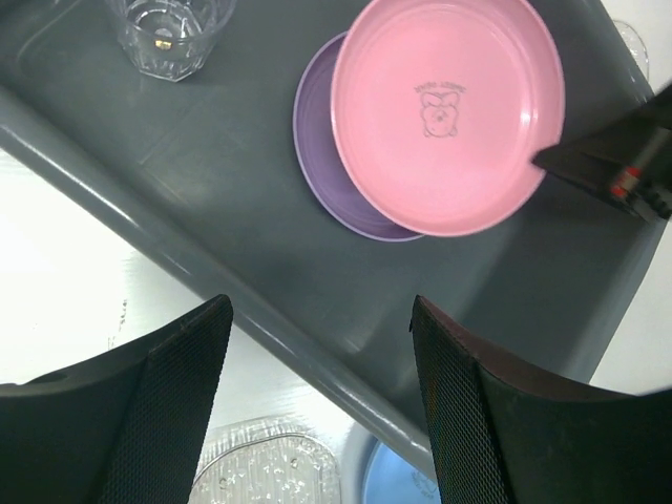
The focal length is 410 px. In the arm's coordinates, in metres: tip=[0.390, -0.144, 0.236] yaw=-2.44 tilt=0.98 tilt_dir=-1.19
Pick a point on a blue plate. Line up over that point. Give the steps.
Blue plate: pixel (393, 482)
Where the gripper would land: (260, 290)
Gap right in the picture ~ 0.179 m
Gap up in the picture ~ -0.209 m
Picture right, in the arm's axes = (cos(yaw), sin(yaw)) = (cos(-2.44), sin(-2.44)) = (-0.764, -0.645)
Picture up, in the arm's axes = (-sin(yaw), cos(yaw)) = (0.645, -0.764)
Move = gap right * picture right + gap up * picture up = 0.179 * (-0.764, -0.645) + (-0.209) * (0.645, -0.764) = (-0.272, 0.044) m
Goal = tip + move = (0.390, -0.144) + (-0.272, 0.044) = (0.118, -0.100) m
Distance to move = sqrt((-0.272)**2 + 0.044**2) = 0.276 m
Lined up before moving (within 0.02 m)? 0.276 >= 0.02, so no
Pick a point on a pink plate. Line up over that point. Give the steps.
Pink plate: pixel (448, 86)
Where the gripper would land: (260, 290)
Gap right in the picture ~ 0.165 m
Gap up in the picture ~ 0.161 m
Picture right, in the arm's axes = (cos(yaw), sin(yaw)) = (cos(-2.44), sin(-2.44)) = (-0.764, -0.645)
Picture up, in the arm's axes = (-sin(yaw), cos(yaw)) = (0.645, -0.764)
Move = gap right * picture right + gap up * picture up = 0.165 * (-0.764, -0.645) + 0.161 * (0.645, -0.764) = (-0.022, -0.229) m
Goal = tip + move = (0.390, -0.144) + (-0.022, -0.229) = (0.368, -0.373) m
Distance to move = sqrt((-0.022)**2 + (-0.229)**2) = 0.230 m
Lined up before moving (within 0.02 m)? 0.230 >= 0.02, so no
